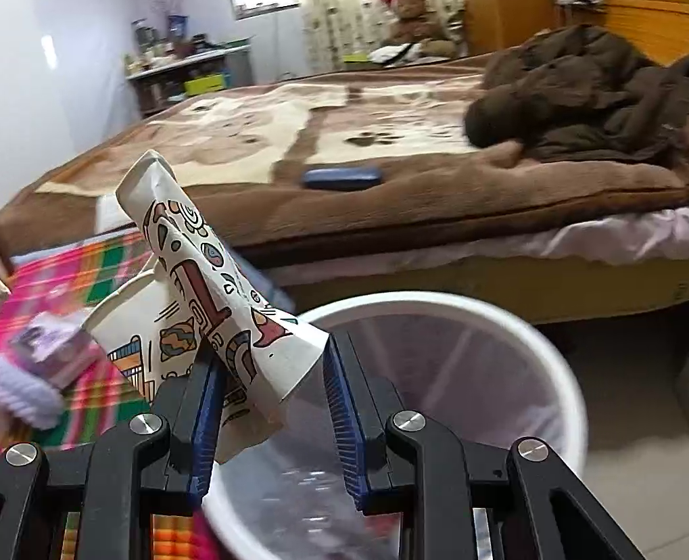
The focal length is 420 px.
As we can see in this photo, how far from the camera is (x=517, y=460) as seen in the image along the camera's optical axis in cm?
7.2

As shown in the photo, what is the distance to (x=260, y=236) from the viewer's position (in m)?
0.611

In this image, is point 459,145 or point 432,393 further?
point 459,145

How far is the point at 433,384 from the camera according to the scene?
360 mm

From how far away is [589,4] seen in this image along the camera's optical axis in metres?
1.218

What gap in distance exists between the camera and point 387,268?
612 millimetres

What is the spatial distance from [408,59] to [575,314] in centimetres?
198.5

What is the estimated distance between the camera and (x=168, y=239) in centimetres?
10.7

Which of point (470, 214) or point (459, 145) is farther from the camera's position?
point (459, 145)

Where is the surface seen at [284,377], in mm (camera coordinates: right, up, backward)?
(-15, -25, -104)

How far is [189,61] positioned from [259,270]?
208.1 cm

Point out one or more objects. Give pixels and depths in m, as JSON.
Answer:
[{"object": "squashed patterned paper cup", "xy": [212, 307], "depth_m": 0.105}, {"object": "white trash bin", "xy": [516, 334], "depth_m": 0.281}, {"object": "bed", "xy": [347, 145], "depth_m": 0.907}, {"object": "dark jacket", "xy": [598, 97], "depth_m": 0.645}]

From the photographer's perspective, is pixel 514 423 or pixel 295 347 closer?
pixel 295 347

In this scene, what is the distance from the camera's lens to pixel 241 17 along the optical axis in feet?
7.562

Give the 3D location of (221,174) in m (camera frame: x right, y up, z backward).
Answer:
(-0.254, 0.220, -0.824)

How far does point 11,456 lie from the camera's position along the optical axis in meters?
0.054

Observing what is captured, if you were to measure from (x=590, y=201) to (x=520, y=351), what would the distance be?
0.415 metres

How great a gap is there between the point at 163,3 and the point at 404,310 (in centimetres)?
293.8
